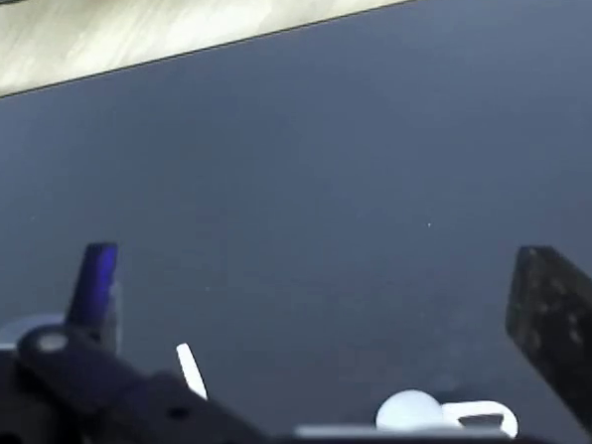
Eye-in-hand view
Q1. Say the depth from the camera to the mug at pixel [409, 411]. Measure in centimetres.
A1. From where the picture was taken, the mug at pixel [409, 411] is about 73.5cm away.

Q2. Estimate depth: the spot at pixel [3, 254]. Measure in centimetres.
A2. Measured from the camera, the spot at pixel [3, 254] is 65.2cm away.

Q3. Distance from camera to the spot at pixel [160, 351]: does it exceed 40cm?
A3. Yes

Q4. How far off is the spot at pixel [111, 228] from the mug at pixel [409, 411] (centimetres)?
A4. From the mug at pixel [409, 411] to the spot at pixel [111, 228] it is 33.5cm.

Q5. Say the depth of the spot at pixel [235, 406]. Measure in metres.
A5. The distance from the camera to the spot at pixel [235, 406] is 0.747m.

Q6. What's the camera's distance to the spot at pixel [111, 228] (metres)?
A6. The spot at pixel [111, 228] has a depth from the camera of 0.668m.

